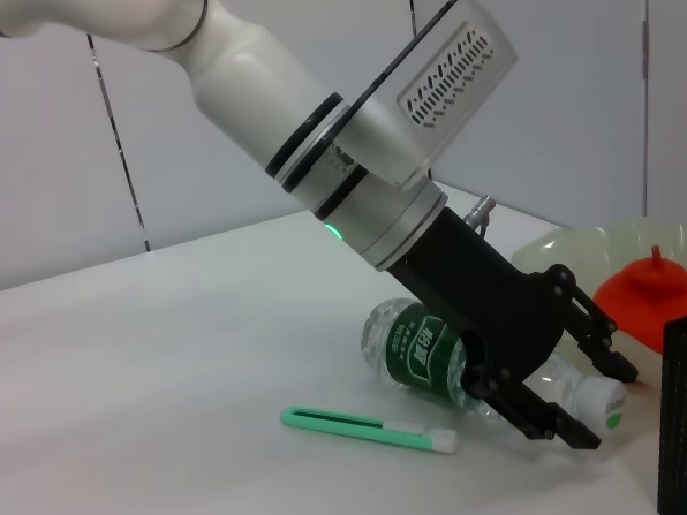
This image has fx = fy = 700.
[INFO] the point at [165, 477] camera distance: 45.2cm
[INFO] less depth (the point at [226, 139] vs the point at [393, 335]): the point at [393, 335]
[INFO] Distance (the point at [393, 335], the point at [39, 33]): 56.1cm
[INFO] range the point at [469, 499] to the point at [165, 477]: 19.4cm
[INFO] more remote of the point at [382, 119] and the point at [118, 105]: the point at [118, 105]
[INFO] estimated depth of the point at [39, 33]: 77.9cm
[INFO] depth at the point at [469, 499]: 39.2cm
